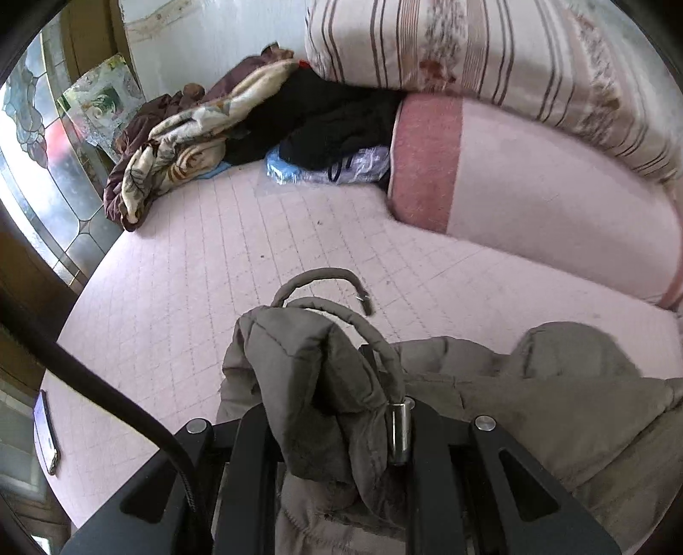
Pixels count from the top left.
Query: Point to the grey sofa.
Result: Not visible
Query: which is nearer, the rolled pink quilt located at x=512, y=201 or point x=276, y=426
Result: Point x=276, y=426
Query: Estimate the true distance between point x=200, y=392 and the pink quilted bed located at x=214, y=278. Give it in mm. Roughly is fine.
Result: 163 mm
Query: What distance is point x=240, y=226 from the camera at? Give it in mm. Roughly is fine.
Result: 393 mm
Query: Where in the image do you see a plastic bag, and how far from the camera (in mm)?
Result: x=342, y=169, 433 mm
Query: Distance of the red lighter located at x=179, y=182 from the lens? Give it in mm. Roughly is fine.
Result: Red lighter not visible
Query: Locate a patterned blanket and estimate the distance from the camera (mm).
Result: x=179, y=154, 423 mm
